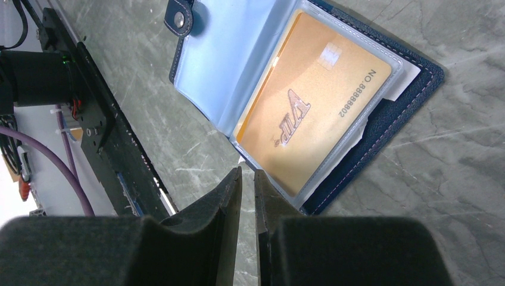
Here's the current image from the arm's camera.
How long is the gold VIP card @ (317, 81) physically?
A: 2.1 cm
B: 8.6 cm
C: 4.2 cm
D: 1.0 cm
B
